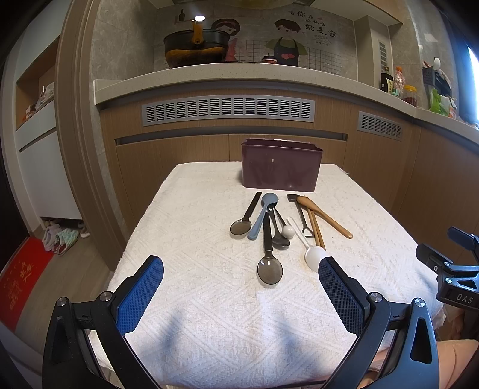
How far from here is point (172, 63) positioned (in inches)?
23.65

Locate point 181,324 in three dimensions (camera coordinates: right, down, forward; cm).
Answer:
(-6.4, 13.4, 16.2)

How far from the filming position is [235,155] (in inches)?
24.40

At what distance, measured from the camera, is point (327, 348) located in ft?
0.426

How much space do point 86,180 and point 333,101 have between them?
931mm

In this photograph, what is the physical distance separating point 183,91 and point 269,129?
316mm

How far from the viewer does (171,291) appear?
0.199 meters

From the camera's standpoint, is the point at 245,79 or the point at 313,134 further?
the point at 313,134

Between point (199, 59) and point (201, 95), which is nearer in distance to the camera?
point (201, 95)

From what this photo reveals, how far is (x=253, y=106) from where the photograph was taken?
53.5 centimetres

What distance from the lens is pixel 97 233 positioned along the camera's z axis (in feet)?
2.037

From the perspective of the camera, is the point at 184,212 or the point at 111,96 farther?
the point at 111,96

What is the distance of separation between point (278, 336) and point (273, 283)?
0.215ft

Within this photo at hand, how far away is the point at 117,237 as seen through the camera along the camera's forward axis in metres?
0.673

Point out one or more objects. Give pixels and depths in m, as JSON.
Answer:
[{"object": "wooden spoon", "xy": [324, 217], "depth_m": 0.326}, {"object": "smoky grey spoon", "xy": [270, 262], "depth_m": 0.234}, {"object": "blue-grey spoon", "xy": [263, 213], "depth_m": 0.337}, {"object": "black pot", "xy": [195, 47], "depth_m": 0.529}, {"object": "white spoon", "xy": [311, 253], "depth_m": 0.246}, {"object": "white cloth", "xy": [209, 300], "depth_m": 0.194}]

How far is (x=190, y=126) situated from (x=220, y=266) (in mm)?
489

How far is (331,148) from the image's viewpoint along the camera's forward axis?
1.984 feet

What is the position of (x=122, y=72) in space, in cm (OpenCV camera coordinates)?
(-54.8, -60.6, 56.5)
